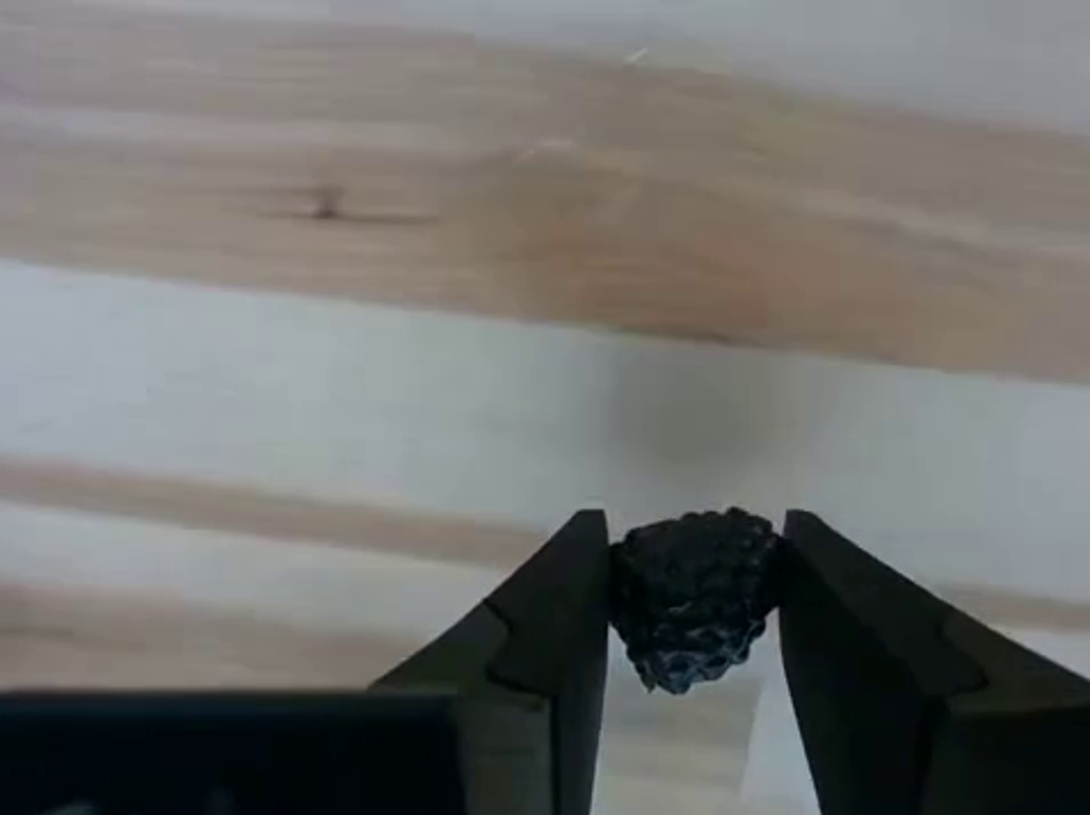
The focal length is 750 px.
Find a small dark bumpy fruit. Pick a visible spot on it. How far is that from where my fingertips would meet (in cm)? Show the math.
Where the fingertips would meet: at (696, 539), depth ≈ 10.9 cm
Small dark bumpy fruit: at (695, 562), depth ≈ 10.0 cm
Ahead = object depth - fingertip depth = 10.0 - 10.9 = -0.9 cm
Right of the fingertips ≈ -0.1 cm
Down from the fingertips ≈ 0.2 cm
Total distance = √(ahead² + right² + down²) = √((-0.9)² + (-0.1)² + 0.2²) = 0.9 cm
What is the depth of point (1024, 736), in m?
0.048
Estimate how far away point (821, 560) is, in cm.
8.6
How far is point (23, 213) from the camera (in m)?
0.113
